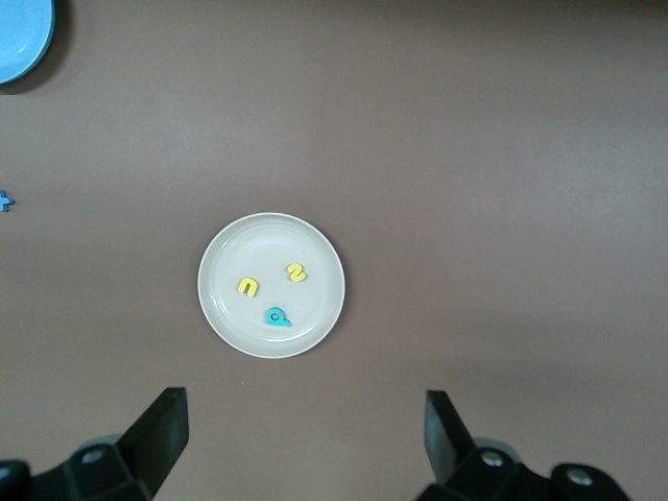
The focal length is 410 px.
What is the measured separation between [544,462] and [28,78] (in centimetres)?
90.4

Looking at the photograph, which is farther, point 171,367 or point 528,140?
point 171,367

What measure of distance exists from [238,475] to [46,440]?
0.972 ft

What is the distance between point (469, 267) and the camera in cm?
55.3

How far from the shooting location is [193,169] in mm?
554

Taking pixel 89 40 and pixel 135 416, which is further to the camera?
pixel 135 416

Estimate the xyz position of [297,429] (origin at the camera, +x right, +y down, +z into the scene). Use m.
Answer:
(-0.056, 0.259, 0.587)

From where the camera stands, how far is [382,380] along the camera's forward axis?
574 mm

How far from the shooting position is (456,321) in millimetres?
561

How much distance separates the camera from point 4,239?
0.574 m

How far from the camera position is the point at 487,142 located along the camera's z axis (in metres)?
0.536

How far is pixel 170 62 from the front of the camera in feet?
1.774

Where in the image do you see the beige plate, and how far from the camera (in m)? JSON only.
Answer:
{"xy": [313, 303], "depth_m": 0.559}

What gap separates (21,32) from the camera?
53.6 cm

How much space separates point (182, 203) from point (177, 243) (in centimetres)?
5.7

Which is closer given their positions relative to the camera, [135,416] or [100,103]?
[100,103]

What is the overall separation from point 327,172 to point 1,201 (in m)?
0.457

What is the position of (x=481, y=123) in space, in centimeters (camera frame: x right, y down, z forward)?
(19.2, -17.0, 53.3)
